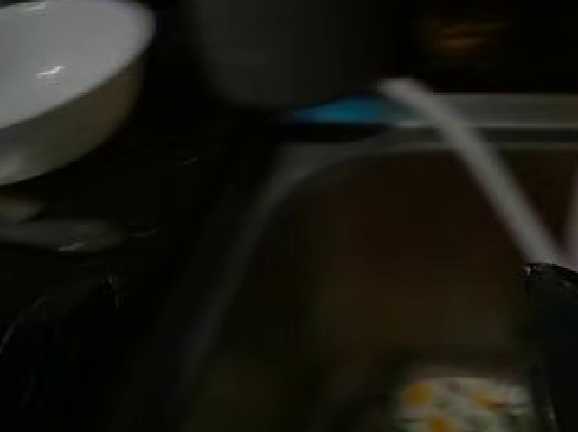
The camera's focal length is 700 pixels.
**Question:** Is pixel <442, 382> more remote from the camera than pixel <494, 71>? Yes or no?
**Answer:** Yes

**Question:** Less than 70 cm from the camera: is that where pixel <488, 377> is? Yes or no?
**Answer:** Yes

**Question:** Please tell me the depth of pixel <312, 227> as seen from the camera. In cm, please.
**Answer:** 37.4

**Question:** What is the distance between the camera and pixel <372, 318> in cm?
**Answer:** 42.7

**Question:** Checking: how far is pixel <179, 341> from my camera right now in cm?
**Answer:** 28.8

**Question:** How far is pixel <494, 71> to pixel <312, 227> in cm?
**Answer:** 13.3

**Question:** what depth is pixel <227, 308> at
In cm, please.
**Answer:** 31.3

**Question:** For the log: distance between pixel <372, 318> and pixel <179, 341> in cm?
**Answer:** 17.0

